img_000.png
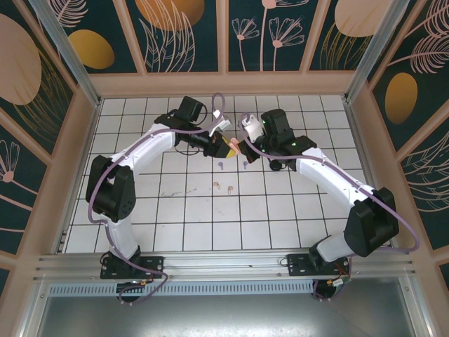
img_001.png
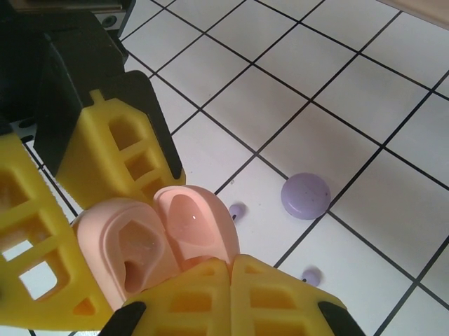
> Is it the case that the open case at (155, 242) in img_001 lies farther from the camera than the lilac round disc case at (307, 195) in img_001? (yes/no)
No.
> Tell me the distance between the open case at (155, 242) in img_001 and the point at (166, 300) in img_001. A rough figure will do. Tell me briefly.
roughly 2 cm
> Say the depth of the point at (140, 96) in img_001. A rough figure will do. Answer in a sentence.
The point at (140, 96) in img_001 sits about 9 cm away.
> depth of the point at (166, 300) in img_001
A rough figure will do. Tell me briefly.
Approximately 7 cm.
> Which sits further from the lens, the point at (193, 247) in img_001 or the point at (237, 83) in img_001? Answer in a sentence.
I think the point at (237, 83) in img_001.
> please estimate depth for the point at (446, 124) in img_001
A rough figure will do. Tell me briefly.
Roughly 31 cm.
